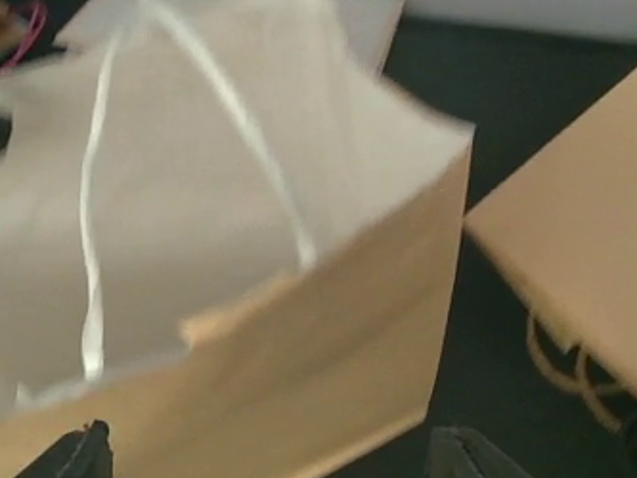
Input: depth from camera for the spot at <310, 425>
(in centimetres) Use a full sentence.
Output: In camera coordinates, the spot at <310, 425> has a depth of 37.2cm.
Input: How far apart are the spot at <624, 270> and the spot at <310, 425> in real space, point to point in centimetres? Use a full sentence.
Output: The distance from the spot at <624, 270> to the spot at <310, 425> is 22.0cm.
Input: What's the camera's distance to the spot at <624, 270> in centimetres? Use a full sentence.
Output: The depth at the spot at <624, 270> is 46.5cm.
